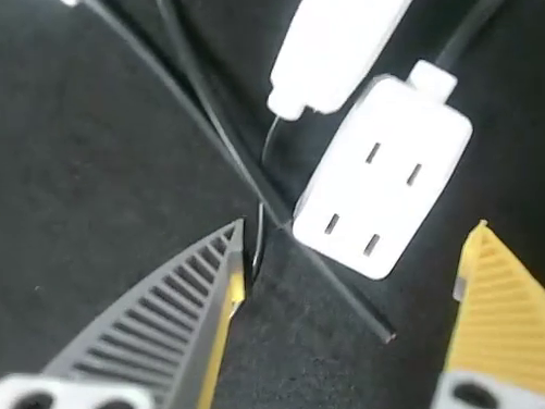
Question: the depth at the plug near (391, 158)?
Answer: Roughly 13 cm from the viewpoint.

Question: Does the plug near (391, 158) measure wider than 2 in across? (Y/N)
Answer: N.

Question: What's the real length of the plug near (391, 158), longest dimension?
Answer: Roughly 6 cm.

